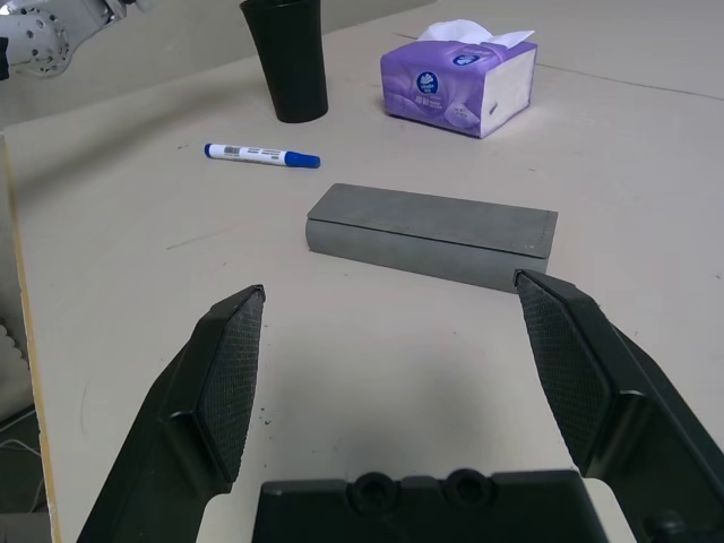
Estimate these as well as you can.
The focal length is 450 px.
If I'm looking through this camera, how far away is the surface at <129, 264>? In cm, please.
Around 32.9 centimeters
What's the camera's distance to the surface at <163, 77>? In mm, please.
Around 949 millimeters
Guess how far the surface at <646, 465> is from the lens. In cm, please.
Around 7.8 centimeters
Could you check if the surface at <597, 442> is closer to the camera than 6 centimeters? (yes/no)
No
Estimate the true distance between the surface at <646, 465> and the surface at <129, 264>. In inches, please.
Around 13.2 inches
